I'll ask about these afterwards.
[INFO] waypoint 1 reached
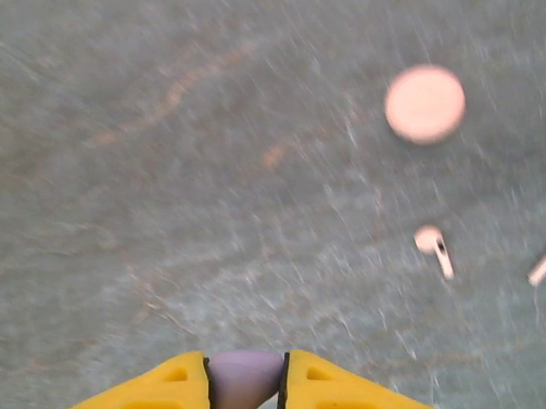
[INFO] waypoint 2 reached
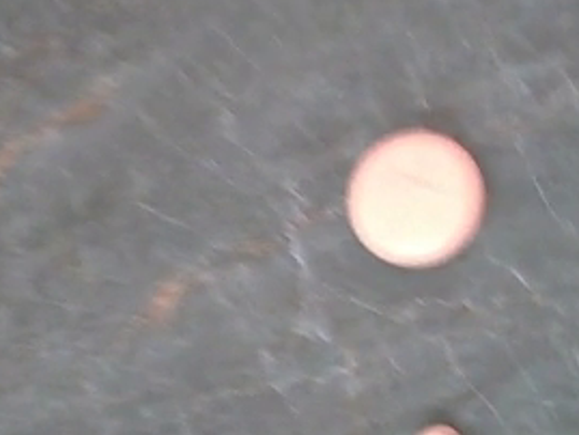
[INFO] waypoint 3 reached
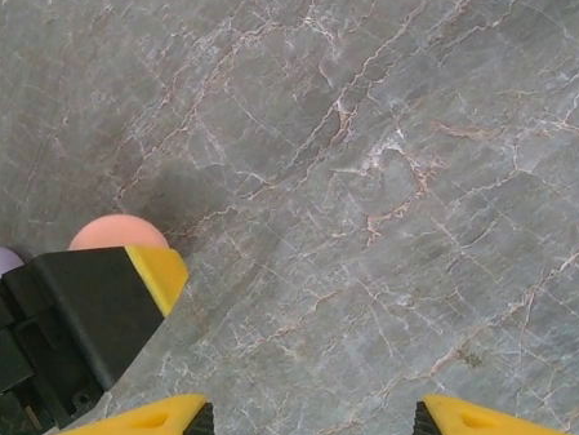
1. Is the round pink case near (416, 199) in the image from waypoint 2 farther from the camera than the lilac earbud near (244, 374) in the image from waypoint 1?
yep
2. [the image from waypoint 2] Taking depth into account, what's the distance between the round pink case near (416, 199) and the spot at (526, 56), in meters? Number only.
0.070
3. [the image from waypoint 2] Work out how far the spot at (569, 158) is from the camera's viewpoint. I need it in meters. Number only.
0.317
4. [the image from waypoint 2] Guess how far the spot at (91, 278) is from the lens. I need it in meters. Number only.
0.368
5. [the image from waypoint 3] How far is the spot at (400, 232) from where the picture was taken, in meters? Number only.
0.230
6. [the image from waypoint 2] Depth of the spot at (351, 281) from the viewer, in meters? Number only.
0.332
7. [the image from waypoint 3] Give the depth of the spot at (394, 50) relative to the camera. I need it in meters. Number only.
0.228
